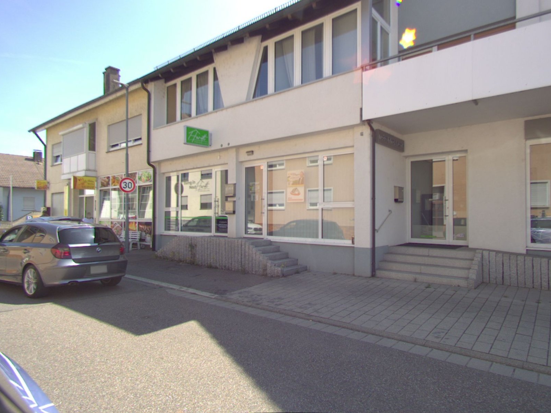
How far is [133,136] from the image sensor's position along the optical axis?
50.5 feet

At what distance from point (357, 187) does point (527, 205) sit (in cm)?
370

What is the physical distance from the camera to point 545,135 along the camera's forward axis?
7.10 meters

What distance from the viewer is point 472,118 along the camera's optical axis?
7593 millimetres

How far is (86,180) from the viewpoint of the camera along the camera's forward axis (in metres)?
17.0

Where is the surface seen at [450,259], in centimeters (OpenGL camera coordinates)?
(387, -114, -743)

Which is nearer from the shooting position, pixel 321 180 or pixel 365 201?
pixel 365 201

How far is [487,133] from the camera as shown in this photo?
7.88 metres

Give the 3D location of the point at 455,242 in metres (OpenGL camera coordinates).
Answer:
(4.58, -0.90, -8.56)

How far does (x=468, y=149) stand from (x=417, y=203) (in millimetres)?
2430

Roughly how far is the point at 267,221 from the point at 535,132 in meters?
6.86

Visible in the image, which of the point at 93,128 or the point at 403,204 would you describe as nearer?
the point at 403,204

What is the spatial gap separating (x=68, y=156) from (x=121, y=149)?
14.5 feet

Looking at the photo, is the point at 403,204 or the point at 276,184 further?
the point at 276,184

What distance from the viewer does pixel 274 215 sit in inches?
410

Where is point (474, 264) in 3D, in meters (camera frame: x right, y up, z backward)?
(4.12, -1.17, -6.93)

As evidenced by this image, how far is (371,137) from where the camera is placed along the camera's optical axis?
7773 millimetres

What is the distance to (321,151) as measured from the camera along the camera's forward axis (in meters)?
8.80

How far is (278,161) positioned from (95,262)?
525 cm

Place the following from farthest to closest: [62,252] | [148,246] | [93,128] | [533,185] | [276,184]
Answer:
[93,128] > [148,246] > [276,184] > [533,185] > [62,252]

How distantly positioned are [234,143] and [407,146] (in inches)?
197

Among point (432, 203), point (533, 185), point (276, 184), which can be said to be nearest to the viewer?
point (533, 185)

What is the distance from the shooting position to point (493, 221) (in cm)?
776
